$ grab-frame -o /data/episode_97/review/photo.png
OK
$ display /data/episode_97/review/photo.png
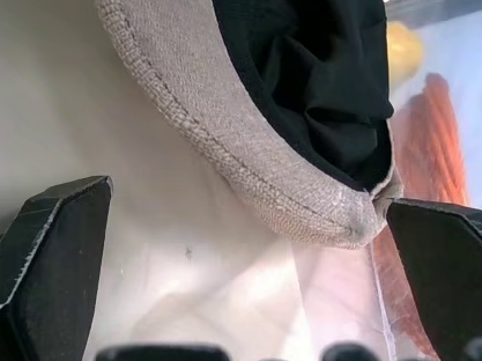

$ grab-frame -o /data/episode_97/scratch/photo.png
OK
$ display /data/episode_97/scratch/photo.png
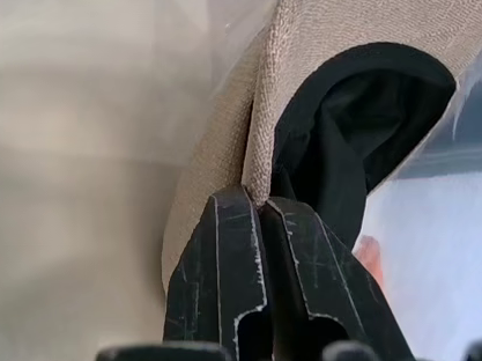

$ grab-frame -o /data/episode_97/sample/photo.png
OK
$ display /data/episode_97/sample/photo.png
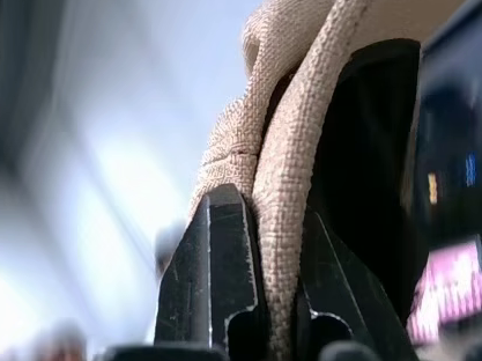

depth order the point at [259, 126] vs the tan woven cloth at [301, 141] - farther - the point at [259, 126]
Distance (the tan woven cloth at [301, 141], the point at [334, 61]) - 1.5 cm
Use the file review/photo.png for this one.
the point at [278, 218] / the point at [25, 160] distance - 6.1 cm
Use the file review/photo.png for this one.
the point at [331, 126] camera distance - 15.6 cm
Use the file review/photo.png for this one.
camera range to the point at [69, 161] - 10.3 cm
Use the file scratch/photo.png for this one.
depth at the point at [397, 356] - 6.3 cm
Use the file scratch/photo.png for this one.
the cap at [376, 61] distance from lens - 16.4 cm
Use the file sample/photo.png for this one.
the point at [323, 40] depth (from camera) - 8.0 cm
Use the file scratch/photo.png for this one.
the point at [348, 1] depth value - 13.7 cm
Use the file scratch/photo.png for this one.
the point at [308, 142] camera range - 16.8 cm
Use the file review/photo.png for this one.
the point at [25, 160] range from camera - 9.4 cm
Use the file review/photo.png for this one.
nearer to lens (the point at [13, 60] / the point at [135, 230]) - the point at [13, 60]
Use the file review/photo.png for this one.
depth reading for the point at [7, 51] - 9.1 cm
